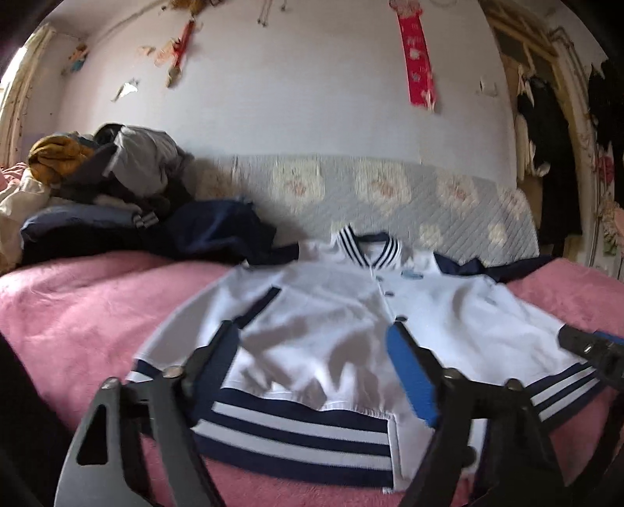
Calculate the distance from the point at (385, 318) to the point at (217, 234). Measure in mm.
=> 388 mm.
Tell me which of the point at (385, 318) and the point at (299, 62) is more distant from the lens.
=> The point at (299, 62).
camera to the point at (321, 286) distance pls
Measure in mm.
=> 444 mm.
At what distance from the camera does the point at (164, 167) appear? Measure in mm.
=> 712 mm.
